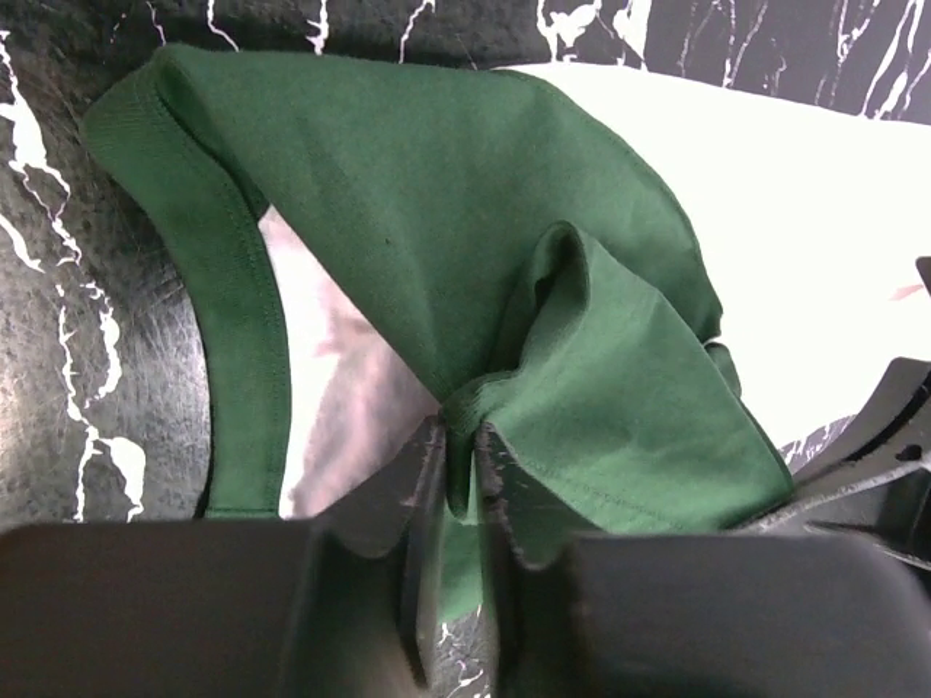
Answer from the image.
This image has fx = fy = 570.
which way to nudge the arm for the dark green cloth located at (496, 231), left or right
Right, judging by the image.
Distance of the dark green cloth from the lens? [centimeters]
19.2cm, roughly.
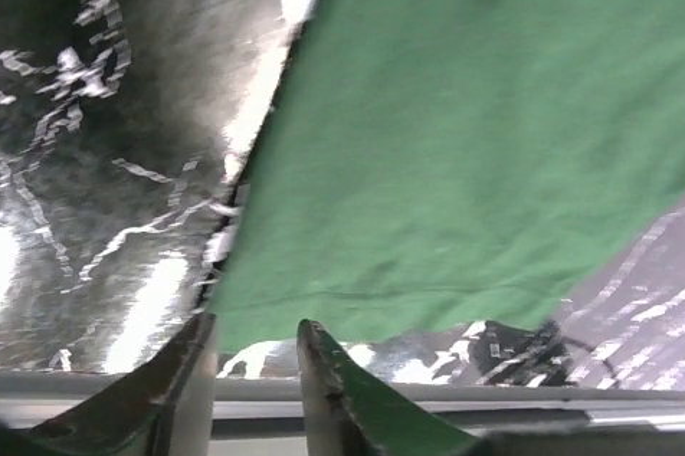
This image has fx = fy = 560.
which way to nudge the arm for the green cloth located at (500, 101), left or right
Right, judging by the image.
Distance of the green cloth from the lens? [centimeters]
16.9cm, roughly.
